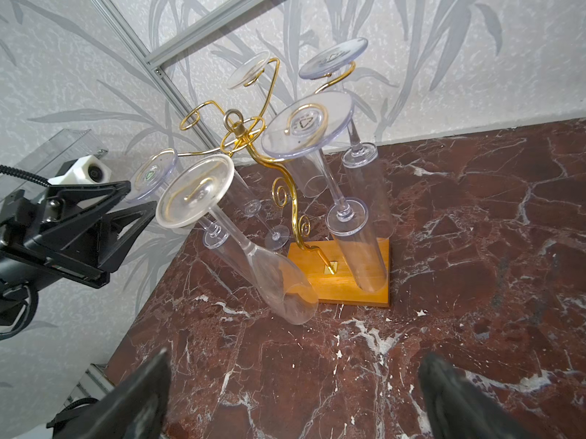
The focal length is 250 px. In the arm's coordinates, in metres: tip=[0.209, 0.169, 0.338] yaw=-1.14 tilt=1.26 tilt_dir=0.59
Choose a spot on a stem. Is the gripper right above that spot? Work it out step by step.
Stem: at (238, 236)
Spot straight below the gripper: (410, 435)
Offset right in the picture: about -0.074 m
Offset up in the picture: about 0.120 m
Picture right, in the arm's axes = (cos(yaw), sin(yaw)) = (cos(-1.14), sin(-1.14)) = (0.418, -0.909)
Picture up, in the arm's axes = (-sin(yaw), cos(yaw)) = (0.909, 0.418)
Move = offset right * picture right + offset up * picture up = -0.074 * (0.418, -0.909) + 0.120 * (0.909, 0.418) = (0.078, 0.117) m
Goal = tip + move = (0.209, 0.169) + (0.078, 0.117) = (0.287, 0.286) m
Length of the move = sqrt(0.078^2 + 0.117^2) = 0.141 m
Lined up (within 0.02 m)? 0.141 >= 0.02, so no
